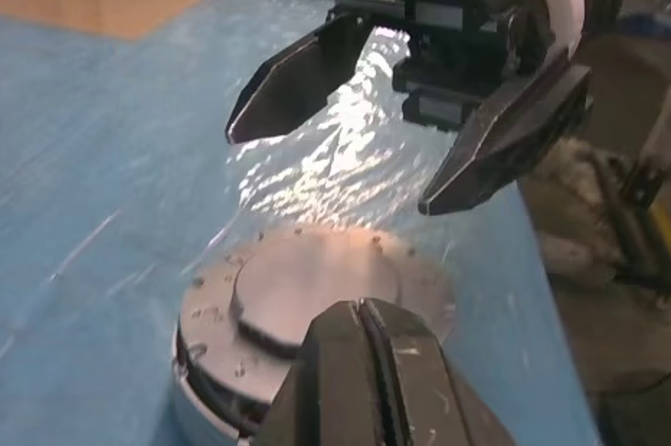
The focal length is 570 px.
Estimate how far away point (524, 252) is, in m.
0.319
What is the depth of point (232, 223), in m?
0.306
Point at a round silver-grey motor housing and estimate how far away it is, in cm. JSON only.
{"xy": [251, 308], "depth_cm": 17.5}
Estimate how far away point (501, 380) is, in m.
0.236
